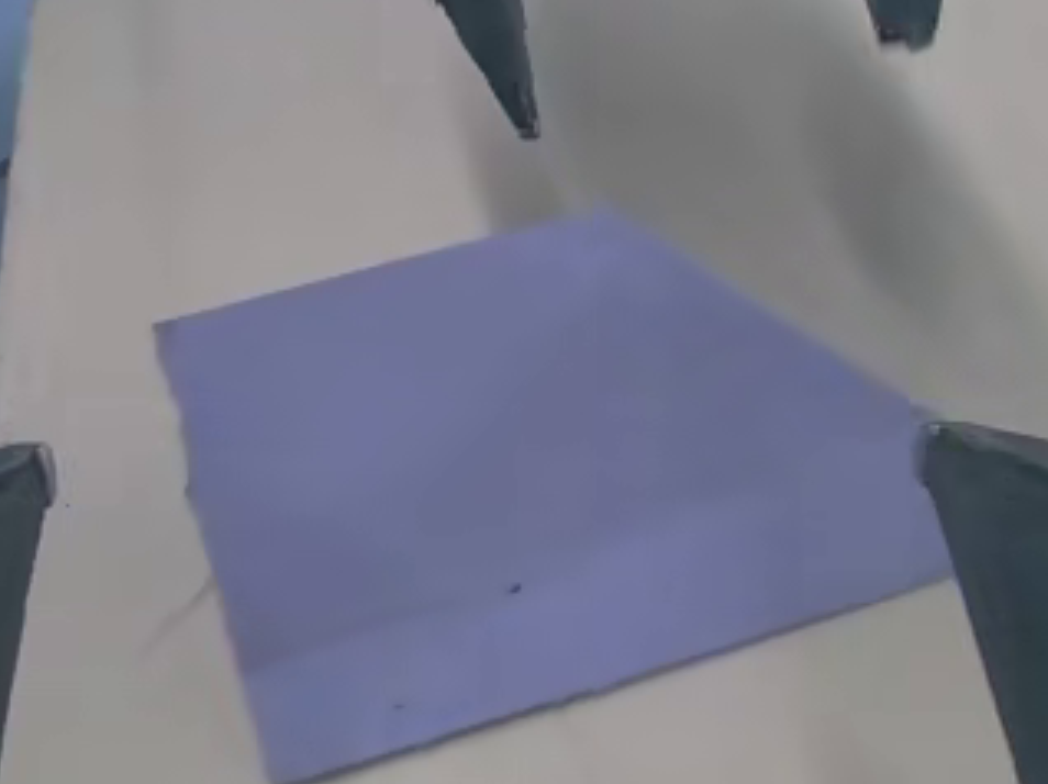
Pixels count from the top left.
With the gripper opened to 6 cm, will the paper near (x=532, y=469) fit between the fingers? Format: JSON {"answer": false}
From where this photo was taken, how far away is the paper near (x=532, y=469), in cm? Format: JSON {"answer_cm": 20.9}
